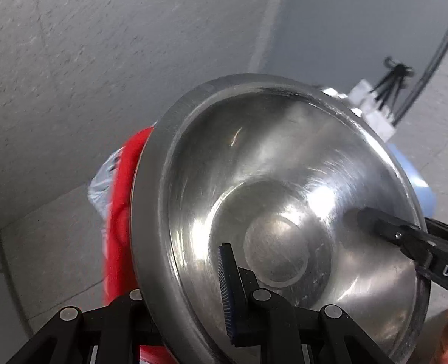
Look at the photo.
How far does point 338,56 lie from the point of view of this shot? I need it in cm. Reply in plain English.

Looks like 97.7 cm.

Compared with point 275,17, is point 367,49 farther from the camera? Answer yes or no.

no

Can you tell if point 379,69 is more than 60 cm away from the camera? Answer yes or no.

yes

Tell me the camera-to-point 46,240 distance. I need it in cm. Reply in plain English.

I'd say 107.5 cm.

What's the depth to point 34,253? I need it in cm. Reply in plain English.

That's 101.4 cm.

